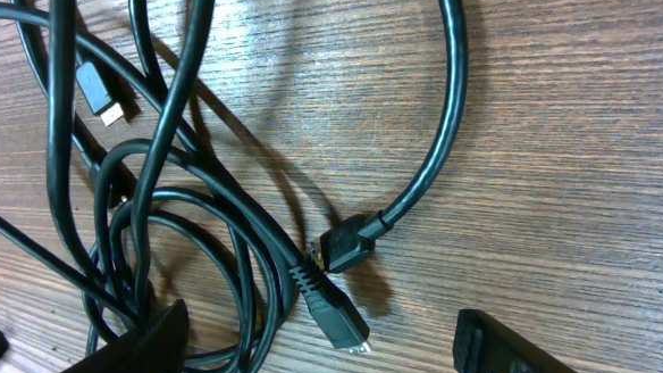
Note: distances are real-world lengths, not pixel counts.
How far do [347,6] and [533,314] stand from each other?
114 millimetres

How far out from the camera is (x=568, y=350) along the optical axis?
12.0 centimetres

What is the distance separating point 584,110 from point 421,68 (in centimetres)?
4.4

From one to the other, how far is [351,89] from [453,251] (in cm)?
6.3

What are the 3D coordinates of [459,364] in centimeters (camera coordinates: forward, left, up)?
(9.5, -3.3, -4.6)

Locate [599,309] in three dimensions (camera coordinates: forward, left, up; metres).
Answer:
(0.112, -0.082, -0.037)

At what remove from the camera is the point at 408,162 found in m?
0.119

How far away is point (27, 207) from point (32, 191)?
0.016 metres

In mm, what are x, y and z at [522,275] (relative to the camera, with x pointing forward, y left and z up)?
(117, -61, -28)

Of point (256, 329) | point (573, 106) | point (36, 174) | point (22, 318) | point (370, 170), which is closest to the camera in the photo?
point (573, 106)

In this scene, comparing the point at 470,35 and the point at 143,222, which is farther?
the point at 143,222

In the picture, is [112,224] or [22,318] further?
[22,318]

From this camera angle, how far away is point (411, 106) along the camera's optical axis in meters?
0.113

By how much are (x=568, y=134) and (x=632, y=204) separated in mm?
25

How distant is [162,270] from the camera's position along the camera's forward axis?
0.618ft

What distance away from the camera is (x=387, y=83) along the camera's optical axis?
0.114 m

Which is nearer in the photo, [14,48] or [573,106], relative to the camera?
[573,106]

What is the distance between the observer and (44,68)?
0.552 feet

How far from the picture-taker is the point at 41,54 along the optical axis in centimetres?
16.6

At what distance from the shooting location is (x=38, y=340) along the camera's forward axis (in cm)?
28.2

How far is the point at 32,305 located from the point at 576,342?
13.20 inches

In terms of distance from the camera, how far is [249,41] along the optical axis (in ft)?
0.416

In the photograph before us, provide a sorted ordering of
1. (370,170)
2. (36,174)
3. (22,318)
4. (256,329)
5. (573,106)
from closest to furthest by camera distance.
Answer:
1. (573,106)
2. (370,170)
3. (256,329)
4. (36,174)
5. (22,318)
